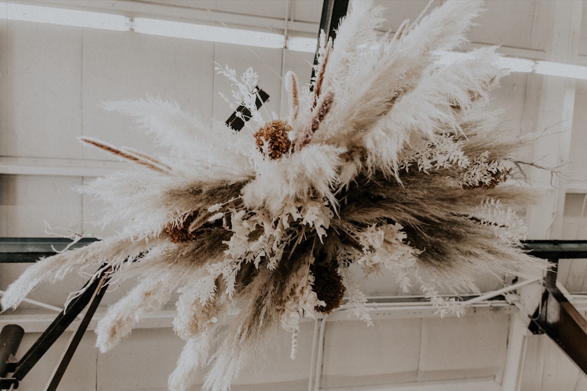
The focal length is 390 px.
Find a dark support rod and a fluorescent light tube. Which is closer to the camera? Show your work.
Dark support rod: pixel (53, 331), depth ≈ 196.5 cm
Fluorescent light tube: pixel (208, 33), depth ≈ 303.6 cm
Comparison: 196.5 < 303.6
Closer to the camera: dark support rod
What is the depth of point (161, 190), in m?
0.960
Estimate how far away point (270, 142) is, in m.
0.989
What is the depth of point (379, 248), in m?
1.034
